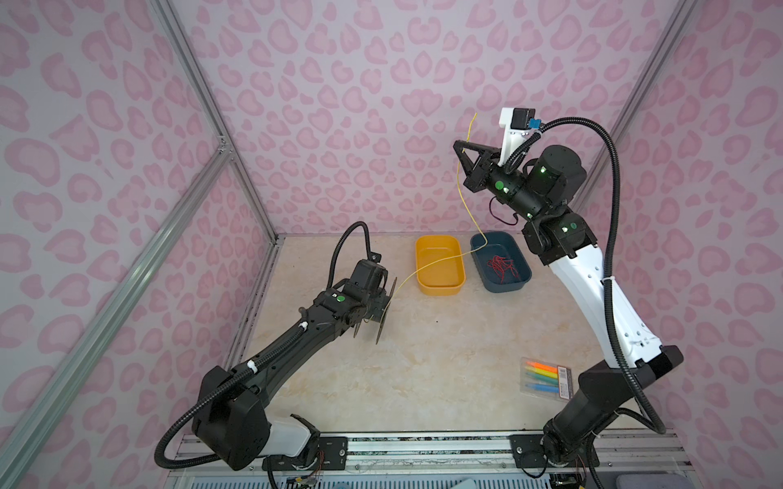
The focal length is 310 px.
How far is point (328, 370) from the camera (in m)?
0.891
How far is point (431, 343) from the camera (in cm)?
93.9
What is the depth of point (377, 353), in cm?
91.7
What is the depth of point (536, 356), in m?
0.907
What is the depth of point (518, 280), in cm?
108.2
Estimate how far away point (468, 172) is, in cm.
56.7
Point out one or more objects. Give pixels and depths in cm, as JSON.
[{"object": "yellow plastic tray", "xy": [439, 263], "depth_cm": 78.2}, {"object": "red thin cable", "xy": [499, 264], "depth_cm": 107.7}]
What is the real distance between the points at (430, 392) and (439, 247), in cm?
50.5
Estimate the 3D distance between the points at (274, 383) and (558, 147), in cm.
55.0
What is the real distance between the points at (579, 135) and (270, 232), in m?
1.157
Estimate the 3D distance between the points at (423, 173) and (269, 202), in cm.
58.7
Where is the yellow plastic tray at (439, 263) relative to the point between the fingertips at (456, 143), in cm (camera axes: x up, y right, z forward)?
-23.3, -0.8, 19.7
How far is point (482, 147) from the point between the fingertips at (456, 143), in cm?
6.7
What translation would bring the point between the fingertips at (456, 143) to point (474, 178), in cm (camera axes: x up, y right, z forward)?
-8.0, 2.2, -5.2
